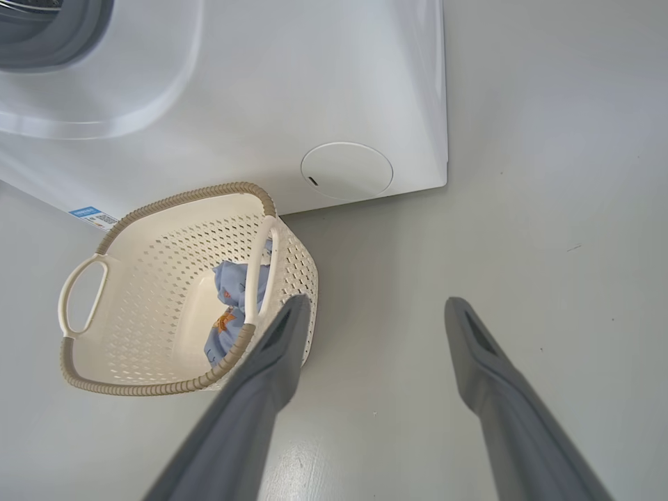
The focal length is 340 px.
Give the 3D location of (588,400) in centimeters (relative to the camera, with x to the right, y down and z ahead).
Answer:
(22.0, 13.1, 27.1)

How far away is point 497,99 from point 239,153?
343 millimetres

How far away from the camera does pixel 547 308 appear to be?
31.4cm

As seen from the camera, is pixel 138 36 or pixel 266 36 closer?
pixel 266 36

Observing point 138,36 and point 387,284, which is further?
point 387,284

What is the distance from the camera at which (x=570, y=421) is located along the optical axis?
0.271 m

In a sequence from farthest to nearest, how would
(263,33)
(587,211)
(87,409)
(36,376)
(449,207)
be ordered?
1. (36,376)
2. (87,409)
3. (449,207)
4. (587,211)
5. (263,33)

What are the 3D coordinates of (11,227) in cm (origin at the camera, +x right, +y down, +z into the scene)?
(-90.7, -6.4, 99.9)

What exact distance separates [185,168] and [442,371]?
1.222 ft

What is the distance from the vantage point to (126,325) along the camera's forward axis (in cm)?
47.8

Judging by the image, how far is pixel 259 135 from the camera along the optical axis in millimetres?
358

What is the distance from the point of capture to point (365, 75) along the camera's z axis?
27.7 centimetres

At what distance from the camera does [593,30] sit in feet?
1.348

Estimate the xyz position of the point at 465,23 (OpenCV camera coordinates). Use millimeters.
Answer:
(211, -367, 522)

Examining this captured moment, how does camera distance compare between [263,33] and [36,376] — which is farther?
[36,376]

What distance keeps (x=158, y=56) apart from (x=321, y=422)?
0.389 m

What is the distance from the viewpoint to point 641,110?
1.130ft

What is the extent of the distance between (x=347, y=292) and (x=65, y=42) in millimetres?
363

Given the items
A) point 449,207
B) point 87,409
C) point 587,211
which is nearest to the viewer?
point 587,211

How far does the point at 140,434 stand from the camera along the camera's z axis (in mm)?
491

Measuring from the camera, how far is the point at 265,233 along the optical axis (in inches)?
12.60

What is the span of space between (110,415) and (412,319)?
19.17 inches

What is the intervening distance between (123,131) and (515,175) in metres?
0.440
